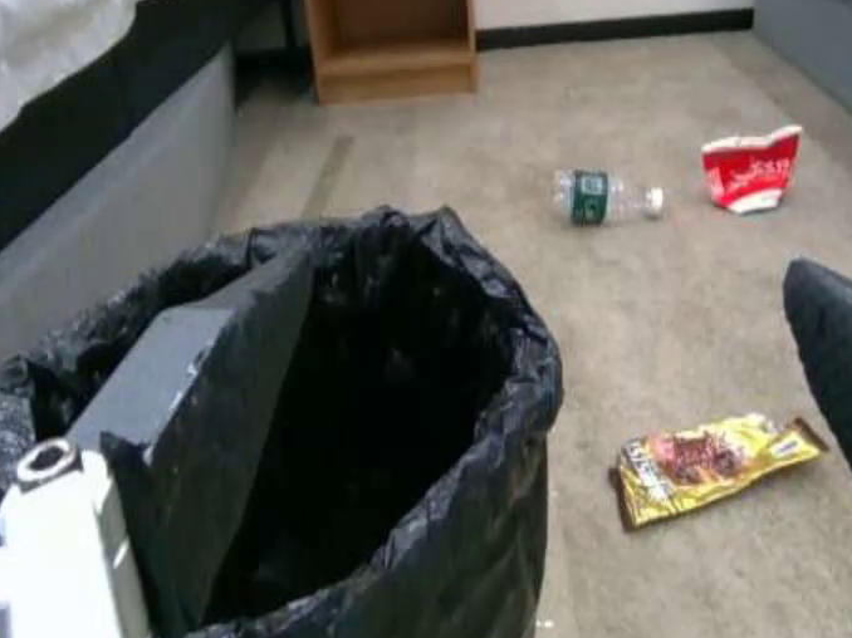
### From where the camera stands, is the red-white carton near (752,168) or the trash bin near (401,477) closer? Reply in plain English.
It looks like the trash bin is nearer.

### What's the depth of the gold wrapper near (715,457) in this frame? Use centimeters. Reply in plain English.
61.1 cm, roughly.

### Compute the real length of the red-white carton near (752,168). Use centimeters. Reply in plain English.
Somewhere around 15.4 cm.

